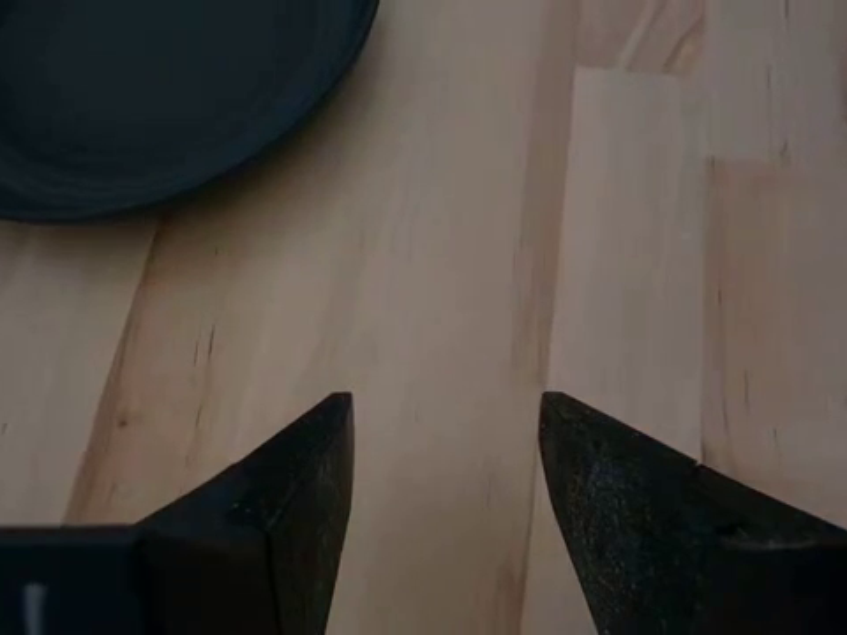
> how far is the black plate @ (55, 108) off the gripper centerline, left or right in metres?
Left by 0.140 m.
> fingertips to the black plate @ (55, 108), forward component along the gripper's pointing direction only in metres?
Roughly 0.130 m.
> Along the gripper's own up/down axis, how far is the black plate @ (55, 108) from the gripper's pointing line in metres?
Up by 0.059 m.
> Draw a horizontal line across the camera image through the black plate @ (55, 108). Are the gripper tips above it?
No.
